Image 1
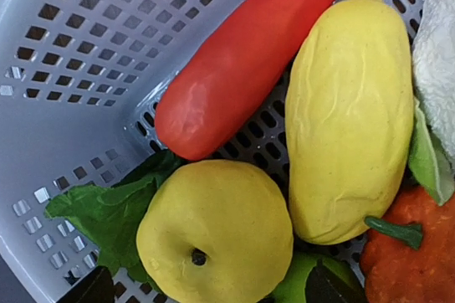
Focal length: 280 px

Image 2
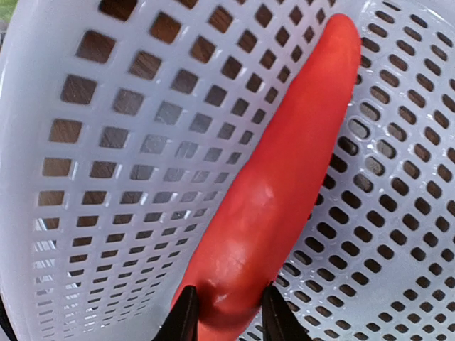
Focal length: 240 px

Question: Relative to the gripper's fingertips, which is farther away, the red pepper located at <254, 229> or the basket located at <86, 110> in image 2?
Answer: The basket.

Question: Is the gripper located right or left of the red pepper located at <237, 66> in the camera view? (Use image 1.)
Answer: Left.

